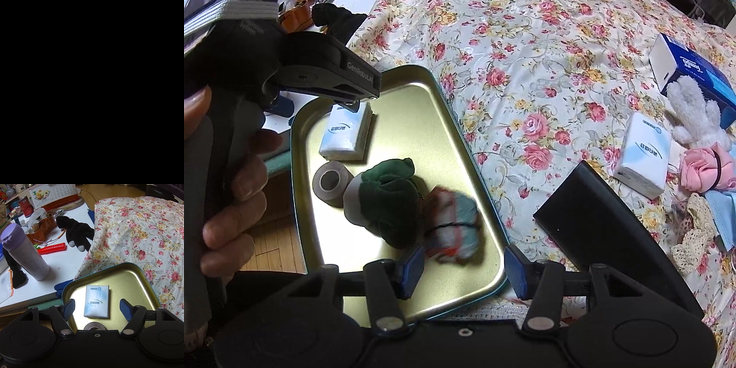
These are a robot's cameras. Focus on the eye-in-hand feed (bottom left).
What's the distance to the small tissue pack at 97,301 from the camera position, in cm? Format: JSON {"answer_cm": 21.5}
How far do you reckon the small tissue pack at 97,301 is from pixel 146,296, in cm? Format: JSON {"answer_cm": 12.0}
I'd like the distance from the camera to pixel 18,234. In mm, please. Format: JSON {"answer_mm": 165}
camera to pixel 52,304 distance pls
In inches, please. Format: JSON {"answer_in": 12.2}
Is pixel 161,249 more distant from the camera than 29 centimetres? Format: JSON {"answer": false}
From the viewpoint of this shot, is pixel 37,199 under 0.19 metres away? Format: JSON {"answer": false}
